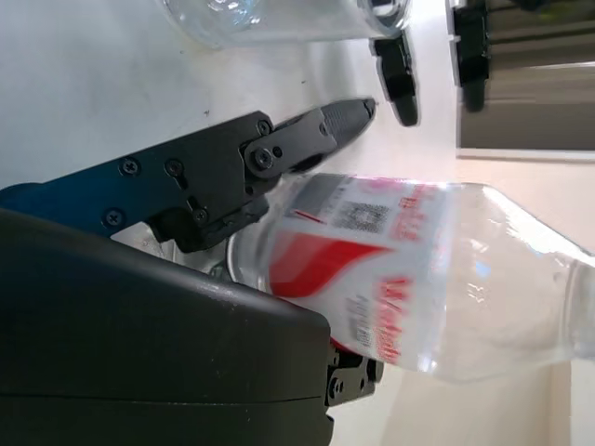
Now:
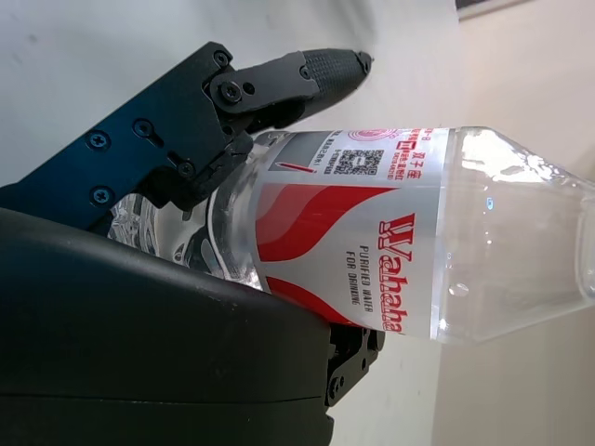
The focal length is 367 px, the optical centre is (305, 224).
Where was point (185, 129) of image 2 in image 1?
moved
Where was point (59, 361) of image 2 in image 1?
on the gripper
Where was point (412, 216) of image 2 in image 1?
moved
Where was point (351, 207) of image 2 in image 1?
moved
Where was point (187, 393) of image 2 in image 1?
on the gripper
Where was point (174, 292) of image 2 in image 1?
on the gripper
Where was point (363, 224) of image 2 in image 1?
moved
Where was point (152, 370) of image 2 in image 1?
on the gripper
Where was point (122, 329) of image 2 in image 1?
on the gripper
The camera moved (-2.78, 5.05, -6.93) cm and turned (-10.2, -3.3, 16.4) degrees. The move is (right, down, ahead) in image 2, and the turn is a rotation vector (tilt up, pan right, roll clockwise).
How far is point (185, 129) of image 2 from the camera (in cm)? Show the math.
Match in image 1: it moved, so can't triangulate
Depth by eye ≈ 7.7 cm
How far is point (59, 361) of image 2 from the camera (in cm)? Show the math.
Match in image 1: it moves with the camera, so can't triangulate
Depth by eye ≈ 4.9 cm
